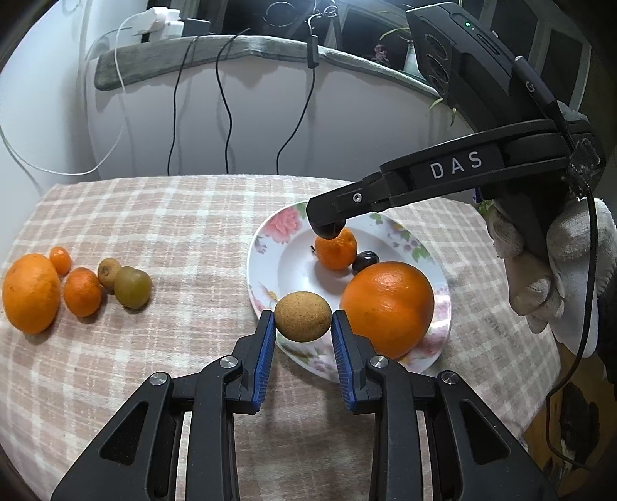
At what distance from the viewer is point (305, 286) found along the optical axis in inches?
7.76

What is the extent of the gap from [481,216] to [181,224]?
0.527 meters

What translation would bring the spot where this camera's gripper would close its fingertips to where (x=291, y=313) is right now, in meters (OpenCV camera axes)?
(-0.006, -0.008, -0.021)

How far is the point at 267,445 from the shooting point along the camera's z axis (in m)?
0.112

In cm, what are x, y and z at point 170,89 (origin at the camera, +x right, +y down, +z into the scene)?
(-24.5, -30.6, 30.4)

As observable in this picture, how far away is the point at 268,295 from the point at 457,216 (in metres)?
0.390

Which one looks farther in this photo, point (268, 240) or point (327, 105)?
point (327, 105)

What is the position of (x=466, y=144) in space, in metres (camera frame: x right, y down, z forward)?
(0.056, -0.039, 0.062)

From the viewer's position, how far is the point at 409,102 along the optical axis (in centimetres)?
40.6

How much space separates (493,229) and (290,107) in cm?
41.8

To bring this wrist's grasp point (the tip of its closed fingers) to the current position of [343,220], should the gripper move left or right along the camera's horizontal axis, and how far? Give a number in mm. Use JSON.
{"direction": "right", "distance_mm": 27}

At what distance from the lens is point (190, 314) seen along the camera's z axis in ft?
0.536

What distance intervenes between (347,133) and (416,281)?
0.425 meters

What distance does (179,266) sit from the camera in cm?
18.9

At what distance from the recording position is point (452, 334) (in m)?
0.196

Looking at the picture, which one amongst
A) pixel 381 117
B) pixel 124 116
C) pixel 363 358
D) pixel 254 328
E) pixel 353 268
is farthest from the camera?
pixel 381 117

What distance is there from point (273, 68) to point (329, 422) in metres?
0.493

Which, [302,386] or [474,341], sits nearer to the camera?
[302,386]

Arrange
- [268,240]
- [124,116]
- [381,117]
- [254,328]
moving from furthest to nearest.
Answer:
[381,117] > [124,116] > [268,240] > [254,328]

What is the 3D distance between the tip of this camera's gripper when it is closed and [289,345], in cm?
2.1

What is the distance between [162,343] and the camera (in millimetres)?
142

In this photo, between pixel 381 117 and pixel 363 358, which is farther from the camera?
pixel 381 117

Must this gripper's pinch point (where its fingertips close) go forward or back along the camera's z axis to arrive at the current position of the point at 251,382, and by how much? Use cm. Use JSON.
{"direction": "back", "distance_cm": 6.0}

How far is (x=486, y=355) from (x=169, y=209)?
383 millimetres

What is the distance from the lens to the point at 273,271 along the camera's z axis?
180mm

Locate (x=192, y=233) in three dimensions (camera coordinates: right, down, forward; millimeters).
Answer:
(-110, -23, 215)

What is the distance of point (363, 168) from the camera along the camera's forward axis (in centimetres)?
53.4
